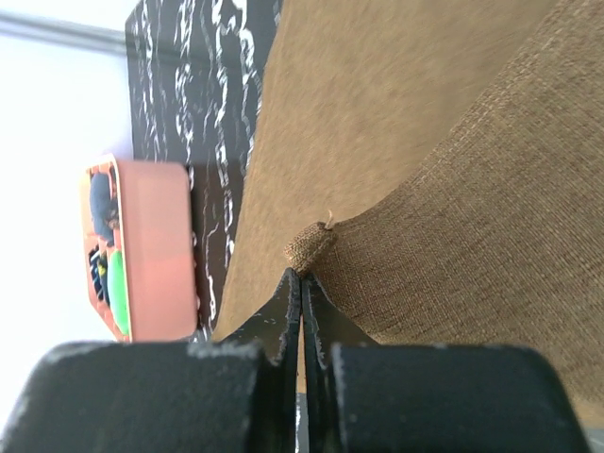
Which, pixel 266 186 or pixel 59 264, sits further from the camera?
pixel 59 264

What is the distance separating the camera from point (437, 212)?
164 mm

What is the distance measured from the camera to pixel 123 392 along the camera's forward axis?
0.032m

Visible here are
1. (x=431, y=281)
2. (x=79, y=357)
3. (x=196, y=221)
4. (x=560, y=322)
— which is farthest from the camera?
(x=196, y=221)

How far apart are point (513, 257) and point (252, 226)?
0.234 m

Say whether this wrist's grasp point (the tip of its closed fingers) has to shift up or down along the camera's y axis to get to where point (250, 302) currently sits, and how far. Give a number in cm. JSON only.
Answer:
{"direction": "down", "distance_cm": 4.9}

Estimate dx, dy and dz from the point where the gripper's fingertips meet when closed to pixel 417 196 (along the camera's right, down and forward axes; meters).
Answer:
(0.053, -0.035, 0.021)

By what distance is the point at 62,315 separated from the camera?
0.635 metres

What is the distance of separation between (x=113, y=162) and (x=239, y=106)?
158 millimetres

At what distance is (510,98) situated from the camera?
15.1 cm

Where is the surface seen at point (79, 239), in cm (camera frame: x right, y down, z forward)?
(-39.5, 1.5, 64.1)

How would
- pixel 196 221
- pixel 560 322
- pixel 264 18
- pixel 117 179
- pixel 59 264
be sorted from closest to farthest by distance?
pixel 560 322
pixel 264 18
pixel 117 179
pixel 196 221
pixel 59 264

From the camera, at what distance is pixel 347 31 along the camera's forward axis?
229 millimetres

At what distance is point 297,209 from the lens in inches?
11.21

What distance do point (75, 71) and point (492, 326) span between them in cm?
72.4

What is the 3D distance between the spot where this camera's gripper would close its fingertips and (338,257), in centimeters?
2.2

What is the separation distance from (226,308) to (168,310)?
0.098 meters

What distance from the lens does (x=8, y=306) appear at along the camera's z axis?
0.587 m

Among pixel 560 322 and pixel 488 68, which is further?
pixel 488 68

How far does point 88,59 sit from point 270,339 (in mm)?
724

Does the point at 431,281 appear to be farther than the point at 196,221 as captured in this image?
No

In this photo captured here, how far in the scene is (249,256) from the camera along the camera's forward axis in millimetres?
347

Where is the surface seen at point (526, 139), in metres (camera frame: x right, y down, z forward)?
(0.088, -0.036, 0.146)

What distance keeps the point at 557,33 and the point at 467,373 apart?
0.162m

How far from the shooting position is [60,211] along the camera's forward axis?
2.032 ft

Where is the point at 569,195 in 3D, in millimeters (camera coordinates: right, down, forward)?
(98, -13, 136)

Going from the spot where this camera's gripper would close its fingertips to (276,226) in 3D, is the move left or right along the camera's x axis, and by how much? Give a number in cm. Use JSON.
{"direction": "left", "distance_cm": 2.3}
